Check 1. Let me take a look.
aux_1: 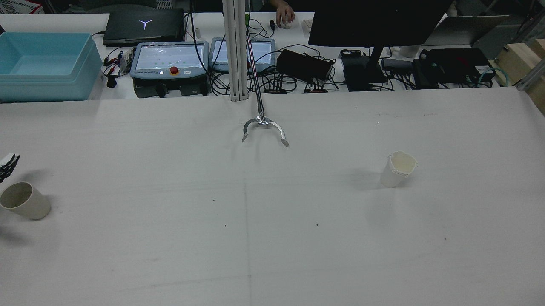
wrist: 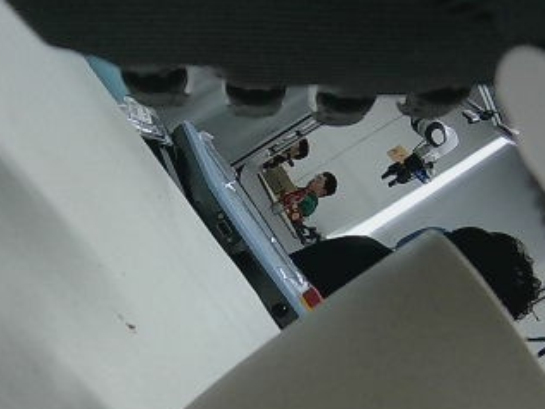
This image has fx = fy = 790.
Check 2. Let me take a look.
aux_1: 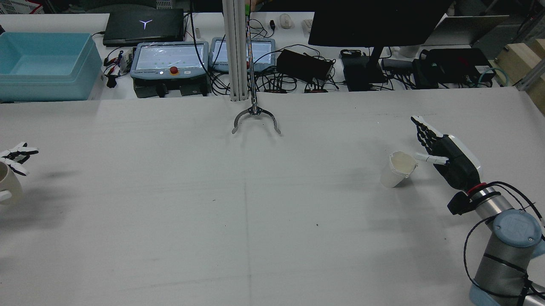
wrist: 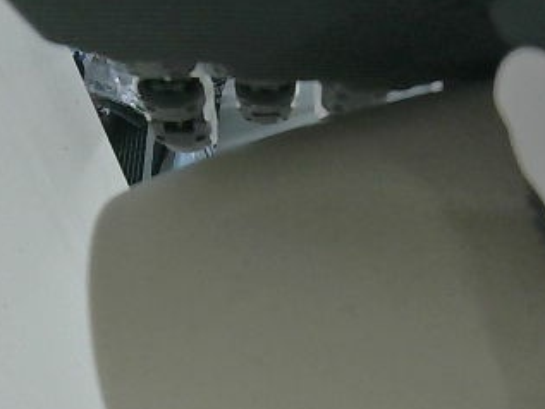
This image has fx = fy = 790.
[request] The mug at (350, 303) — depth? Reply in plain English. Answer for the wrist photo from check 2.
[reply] I'd estimate 0.109 m.
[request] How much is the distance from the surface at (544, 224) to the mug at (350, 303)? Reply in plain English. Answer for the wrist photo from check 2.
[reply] My estimate is 0.027 m.
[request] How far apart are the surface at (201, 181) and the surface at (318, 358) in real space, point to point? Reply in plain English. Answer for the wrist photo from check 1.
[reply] Estimated: 0.619 m.
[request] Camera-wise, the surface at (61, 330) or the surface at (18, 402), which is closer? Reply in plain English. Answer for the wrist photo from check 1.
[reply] The surface at (18, 402) is nearer.
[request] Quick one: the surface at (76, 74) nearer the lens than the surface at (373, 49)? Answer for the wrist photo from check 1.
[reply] no
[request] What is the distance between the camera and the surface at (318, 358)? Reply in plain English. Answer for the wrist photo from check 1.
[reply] Maybe 0.165 m.
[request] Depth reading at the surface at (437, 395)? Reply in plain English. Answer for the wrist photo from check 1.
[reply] Roughly 0.150 m.
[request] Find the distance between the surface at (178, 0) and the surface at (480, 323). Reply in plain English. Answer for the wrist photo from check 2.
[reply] It's about 0.055 m.
